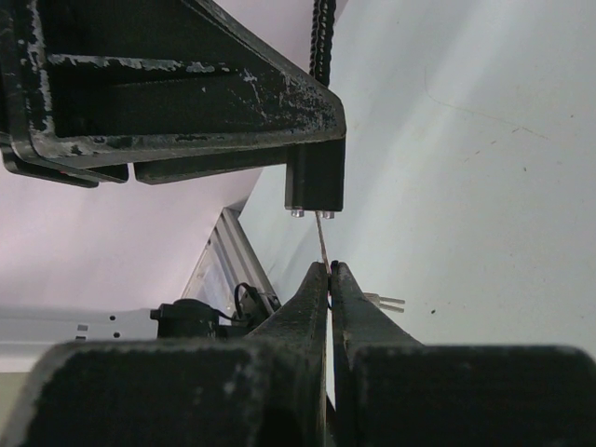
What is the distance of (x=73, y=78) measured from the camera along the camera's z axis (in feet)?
0.36

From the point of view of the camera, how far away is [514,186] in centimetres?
29.1

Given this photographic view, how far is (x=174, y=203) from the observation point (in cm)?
71.0

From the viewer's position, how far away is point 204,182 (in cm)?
70.9

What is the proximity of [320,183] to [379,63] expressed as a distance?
1.282ft

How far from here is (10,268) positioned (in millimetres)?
667

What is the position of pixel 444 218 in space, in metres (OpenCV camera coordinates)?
(0.128, -0.004, 0.338)

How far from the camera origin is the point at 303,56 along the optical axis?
0.65m

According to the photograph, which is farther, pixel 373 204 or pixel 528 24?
pixel 373 204

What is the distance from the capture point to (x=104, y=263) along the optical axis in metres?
0.72

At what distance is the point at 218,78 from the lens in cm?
11.8

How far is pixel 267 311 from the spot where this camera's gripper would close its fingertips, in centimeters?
38.4

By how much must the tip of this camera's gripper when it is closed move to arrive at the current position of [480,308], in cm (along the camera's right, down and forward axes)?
(12.6, 4.6, 14.1)

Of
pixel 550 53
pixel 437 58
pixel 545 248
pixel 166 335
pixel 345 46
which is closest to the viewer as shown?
pixel 545 248

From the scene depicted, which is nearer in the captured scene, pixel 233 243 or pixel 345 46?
pixel 345 46

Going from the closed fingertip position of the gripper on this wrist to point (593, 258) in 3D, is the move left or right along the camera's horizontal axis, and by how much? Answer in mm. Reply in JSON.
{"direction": "right", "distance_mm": 174}

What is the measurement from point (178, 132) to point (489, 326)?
10.27 inches

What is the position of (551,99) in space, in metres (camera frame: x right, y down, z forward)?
(0.190, -0.093, 0.283)

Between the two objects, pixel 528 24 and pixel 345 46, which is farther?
pixel 345 46

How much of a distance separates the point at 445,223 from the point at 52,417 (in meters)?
0.34

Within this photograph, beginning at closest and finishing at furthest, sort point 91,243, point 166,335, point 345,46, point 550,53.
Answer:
point 550,53, point 166,335, point 345,46, point 91,243

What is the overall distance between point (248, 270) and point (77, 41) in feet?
1.65

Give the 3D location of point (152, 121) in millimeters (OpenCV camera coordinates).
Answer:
(-40, -28, 114)

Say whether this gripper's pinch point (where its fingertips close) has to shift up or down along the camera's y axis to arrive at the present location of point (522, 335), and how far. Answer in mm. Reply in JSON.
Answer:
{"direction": "down", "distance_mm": 59}

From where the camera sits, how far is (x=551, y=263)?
256mm

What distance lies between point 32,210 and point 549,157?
68.1 cm
